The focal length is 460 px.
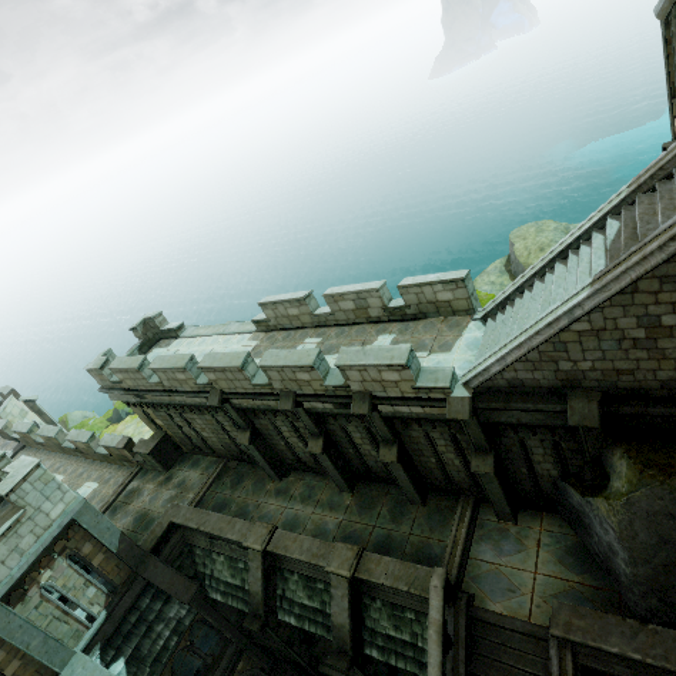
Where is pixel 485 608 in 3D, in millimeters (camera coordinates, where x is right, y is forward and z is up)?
(3873, 12463, -6932)

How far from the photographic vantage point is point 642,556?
32.5 ft

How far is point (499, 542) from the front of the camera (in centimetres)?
1351

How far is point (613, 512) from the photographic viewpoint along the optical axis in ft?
32.5

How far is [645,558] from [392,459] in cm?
640

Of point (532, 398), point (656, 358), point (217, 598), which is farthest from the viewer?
point (217, 598)

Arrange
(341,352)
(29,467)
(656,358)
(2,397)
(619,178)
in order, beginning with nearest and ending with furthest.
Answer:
(656,358) < (341,352) < (29,467) < (2,397) < (619,178)

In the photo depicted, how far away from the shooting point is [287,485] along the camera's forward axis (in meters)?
18.7

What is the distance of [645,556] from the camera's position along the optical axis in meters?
9.88

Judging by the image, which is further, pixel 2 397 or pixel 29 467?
pixel 2 397

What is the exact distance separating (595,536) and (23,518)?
16297mm

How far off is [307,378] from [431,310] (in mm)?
4453

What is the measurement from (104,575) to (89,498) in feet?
28.1

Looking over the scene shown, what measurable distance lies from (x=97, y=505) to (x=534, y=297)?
22.6 metres

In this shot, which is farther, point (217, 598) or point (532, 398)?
point (217, 598)

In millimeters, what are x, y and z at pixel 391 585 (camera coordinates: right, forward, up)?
(1501, 13134, -6655)

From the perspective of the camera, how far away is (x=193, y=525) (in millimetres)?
18346

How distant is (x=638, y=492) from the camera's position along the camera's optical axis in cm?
930

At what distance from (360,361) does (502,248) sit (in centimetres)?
6679

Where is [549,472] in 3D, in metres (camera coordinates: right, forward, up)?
(5.63, 12.26, -3.50)

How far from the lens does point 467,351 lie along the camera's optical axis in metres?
12.7

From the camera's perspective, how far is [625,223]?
9.05 metres

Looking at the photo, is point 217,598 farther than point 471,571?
Yes
